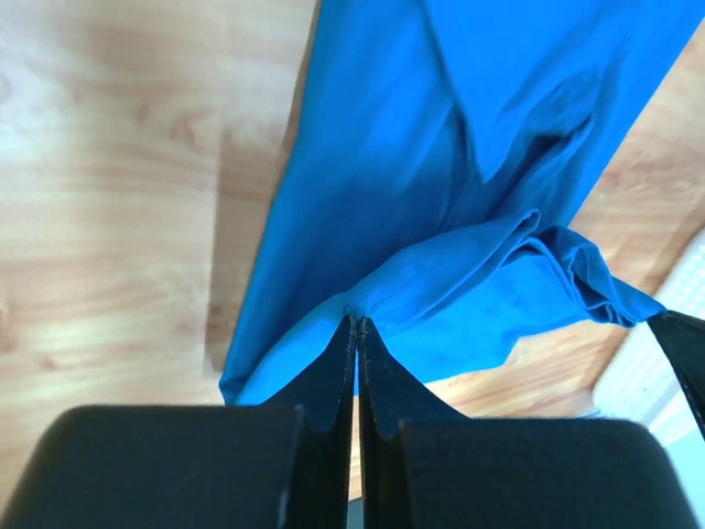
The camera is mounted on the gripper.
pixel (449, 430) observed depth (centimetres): 3.2
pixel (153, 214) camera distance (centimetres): 17.9
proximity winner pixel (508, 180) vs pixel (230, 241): pixel (230, 241)
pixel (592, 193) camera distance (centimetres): 31.0
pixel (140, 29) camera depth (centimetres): 14.1
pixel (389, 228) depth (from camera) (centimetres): 23.1
